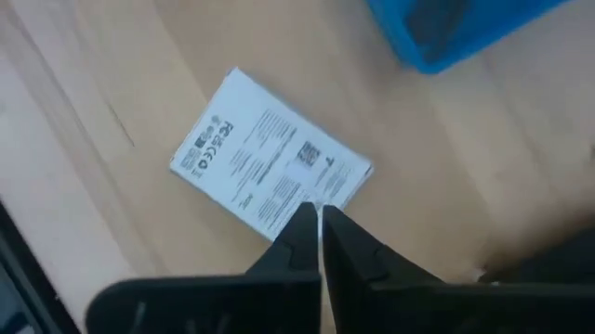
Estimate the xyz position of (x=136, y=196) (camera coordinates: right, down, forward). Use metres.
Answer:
(-0.130, 0.026, 0.241)

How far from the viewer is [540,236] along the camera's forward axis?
0.217 meters

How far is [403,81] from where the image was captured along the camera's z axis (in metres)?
0.218

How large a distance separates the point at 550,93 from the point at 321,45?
16.6cm

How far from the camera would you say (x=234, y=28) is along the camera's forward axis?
0.225m

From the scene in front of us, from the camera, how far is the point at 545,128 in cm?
21.3

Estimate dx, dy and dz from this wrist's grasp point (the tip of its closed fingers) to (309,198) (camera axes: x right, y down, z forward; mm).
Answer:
(-2, 6, 107)

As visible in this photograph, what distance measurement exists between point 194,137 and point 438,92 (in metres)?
0.181

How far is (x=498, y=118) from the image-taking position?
21.5 cm

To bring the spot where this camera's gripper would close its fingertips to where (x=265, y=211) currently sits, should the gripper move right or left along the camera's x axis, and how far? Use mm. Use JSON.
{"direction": "left", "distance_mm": 34}

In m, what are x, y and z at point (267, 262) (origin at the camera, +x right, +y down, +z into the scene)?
(-0.006, 0.020, 0.062)

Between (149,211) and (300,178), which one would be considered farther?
(149,211)

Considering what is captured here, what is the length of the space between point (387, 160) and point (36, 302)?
0.310 meters

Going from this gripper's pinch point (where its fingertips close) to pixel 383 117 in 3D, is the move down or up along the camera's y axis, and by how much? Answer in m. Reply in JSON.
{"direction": "up", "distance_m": 0.053}

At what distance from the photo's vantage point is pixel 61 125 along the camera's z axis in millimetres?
242

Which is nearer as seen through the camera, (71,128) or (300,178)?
(300,178)

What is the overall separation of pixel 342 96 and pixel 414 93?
0.052m

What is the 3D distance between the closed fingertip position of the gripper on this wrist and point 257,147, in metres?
0.119

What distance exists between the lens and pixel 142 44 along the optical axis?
0.760 ft

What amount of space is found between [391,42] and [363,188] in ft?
0.357

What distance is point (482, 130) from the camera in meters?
0.216

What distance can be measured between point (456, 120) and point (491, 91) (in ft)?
0.101

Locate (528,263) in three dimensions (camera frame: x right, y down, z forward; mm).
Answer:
(165, 71, 212)

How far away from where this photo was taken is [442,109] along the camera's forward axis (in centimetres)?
21.8

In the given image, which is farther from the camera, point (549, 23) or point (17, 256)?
point (17, 256)
